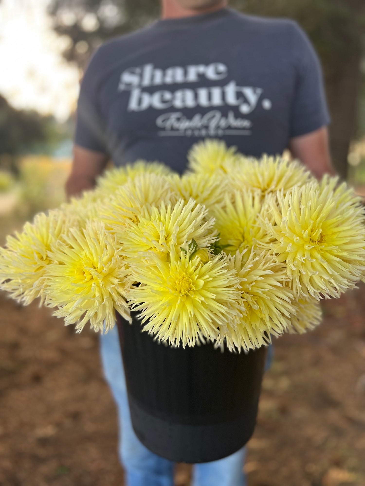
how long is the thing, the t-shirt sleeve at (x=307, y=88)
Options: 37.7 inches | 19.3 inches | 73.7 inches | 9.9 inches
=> 9.9 inches
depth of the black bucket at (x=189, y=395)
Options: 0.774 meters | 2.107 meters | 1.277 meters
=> 0.774 meters
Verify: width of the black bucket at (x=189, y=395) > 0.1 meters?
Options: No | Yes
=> Yes
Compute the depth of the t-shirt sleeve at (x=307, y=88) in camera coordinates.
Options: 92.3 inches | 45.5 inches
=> 45.5 inches
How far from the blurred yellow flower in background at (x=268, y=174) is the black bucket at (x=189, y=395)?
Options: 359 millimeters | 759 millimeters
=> 359 millimeters
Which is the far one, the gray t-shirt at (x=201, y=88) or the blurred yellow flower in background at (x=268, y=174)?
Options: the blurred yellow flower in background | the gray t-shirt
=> the gray t-shirt
